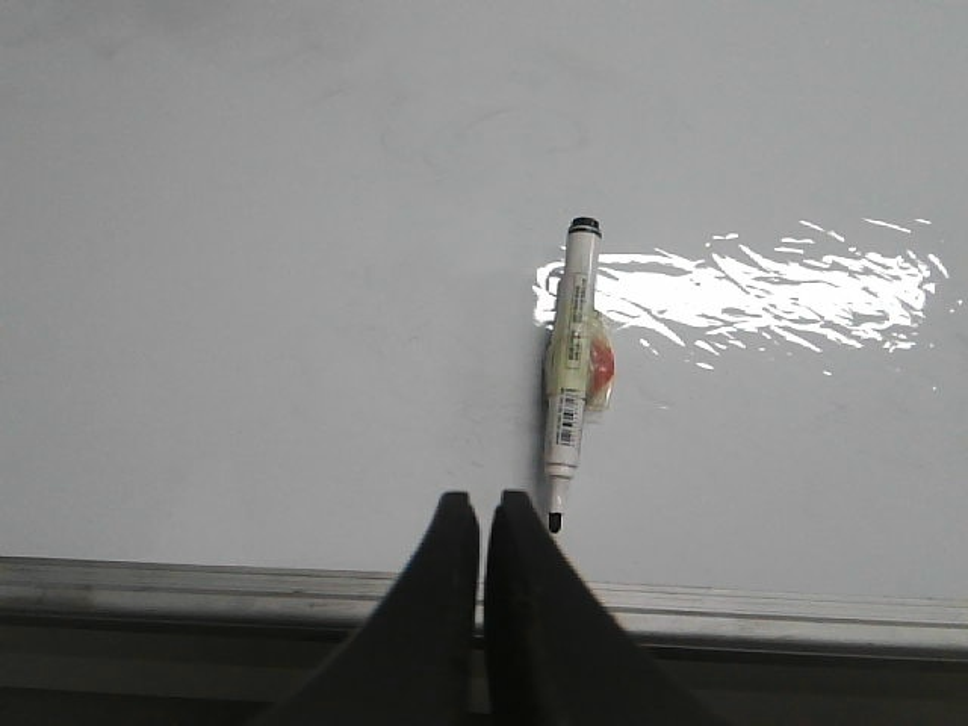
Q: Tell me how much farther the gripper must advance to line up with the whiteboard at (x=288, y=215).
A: Depth-wise, along the approach, the whiteboard at (x=288, y=215) lies in front of the fingers by 272 mm.
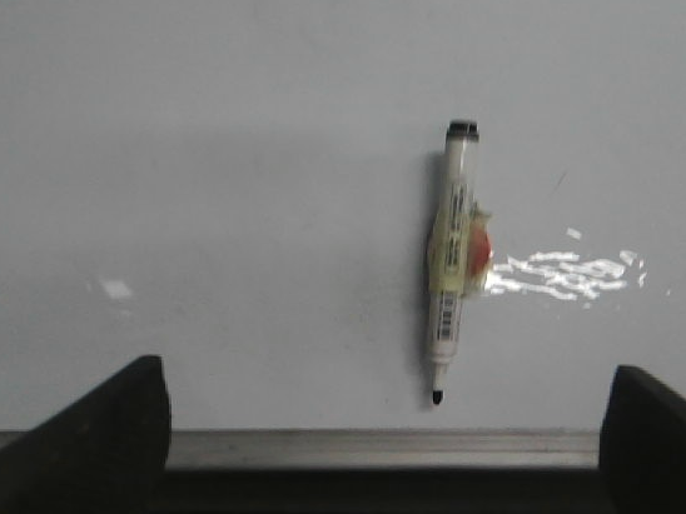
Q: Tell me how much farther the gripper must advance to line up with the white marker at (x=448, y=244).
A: Depth-wise, along the approach, the white marker at (x=448, y=244) lies in front of the fingers by 167 mm.
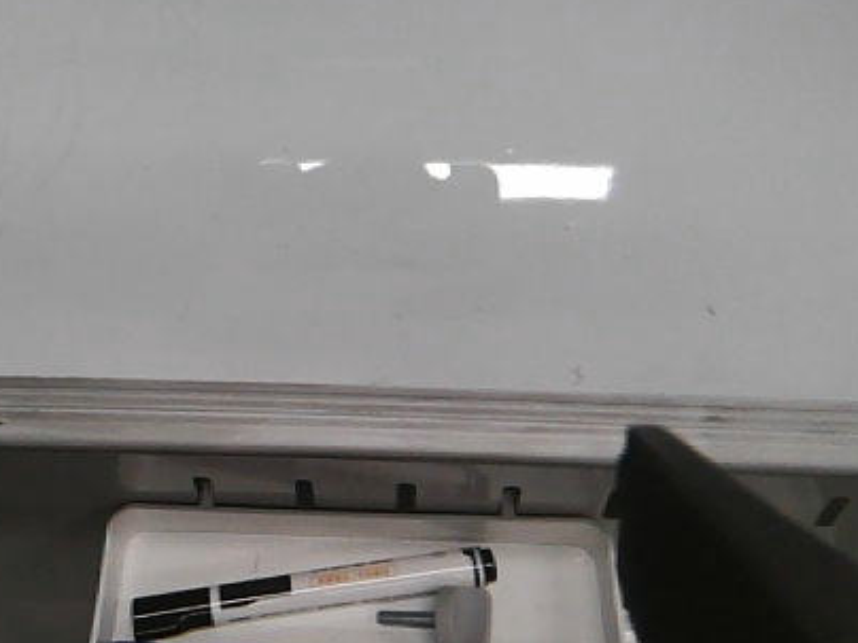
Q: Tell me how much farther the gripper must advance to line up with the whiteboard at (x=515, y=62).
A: Depth-wise, along the approach, the whiteboard at (x=515, y=62) lies in front of the fingers by 166 mm.
